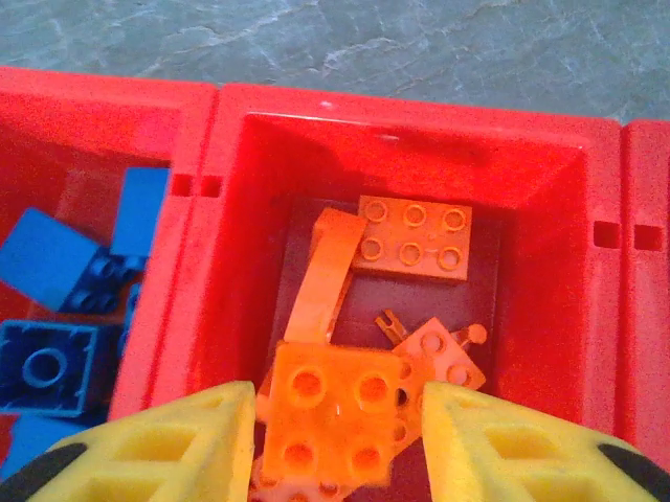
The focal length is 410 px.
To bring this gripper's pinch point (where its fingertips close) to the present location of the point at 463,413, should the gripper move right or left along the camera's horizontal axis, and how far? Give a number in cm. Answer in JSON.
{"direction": "right", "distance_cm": 2.2}

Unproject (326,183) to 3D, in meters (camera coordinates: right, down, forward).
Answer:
(-0.006, -0.027, 0.171)

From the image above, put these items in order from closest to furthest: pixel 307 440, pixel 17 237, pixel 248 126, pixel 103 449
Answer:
pixel 103 449 → pixel 307 440 → pixel 248 126 → pixel 17 237

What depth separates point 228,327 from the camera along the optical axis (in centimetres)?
13.4

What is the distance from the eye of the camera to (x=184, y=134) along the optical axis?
126 mm

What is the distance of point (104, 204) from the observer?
20.6 centimetres

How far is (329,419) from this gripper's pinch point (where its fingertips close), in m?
0.010

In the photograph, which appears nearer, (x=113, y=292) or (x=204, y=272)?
(x=204, y=272)

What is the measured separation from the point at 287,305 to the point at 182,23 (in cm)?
17.1

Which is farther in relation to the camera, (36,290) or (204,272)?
(36,290)

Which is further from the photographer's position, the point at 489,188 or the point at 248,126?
the point at 489,188

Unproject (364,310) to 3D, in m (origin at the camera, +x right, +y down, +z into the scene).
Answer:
(0.012, 0.028, 0.185)

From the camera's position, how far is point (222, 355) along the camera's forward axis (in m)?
0.132

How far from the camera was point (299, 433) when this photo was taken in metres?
0.100

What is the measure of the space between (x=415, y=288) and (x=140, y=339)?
11.5 centimetres

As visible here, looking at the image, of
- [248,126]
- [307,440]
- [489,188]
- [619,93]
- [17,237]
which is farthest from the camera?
[619,93]

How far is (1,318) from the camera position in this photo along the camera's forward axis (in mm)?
180

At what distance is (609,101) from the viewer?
0.198 meters

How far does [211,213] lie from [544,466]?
99mm

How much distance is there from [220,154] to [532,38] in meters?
0.179

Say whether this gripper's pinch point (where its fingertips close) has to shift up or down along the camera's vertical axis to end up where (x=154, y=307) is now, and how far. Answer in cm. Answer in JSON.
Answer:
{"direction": "up", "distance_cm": 1.8}

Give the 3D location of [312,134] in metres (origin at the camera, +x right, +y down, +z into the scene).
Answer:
(-0.008, -0.036, 0.129)

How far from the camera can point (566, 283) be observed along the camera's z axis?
0.118 m

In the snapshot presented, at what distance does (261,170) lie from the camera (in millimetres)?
143

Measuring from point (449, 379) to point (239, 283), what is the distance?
0.086m

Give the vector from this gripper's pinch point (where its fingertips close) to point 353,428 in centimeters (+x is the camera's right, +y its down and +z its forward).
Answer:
(0.3, 0.9, 0.7)

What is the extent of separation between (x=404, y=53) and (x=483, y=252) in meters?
0.111
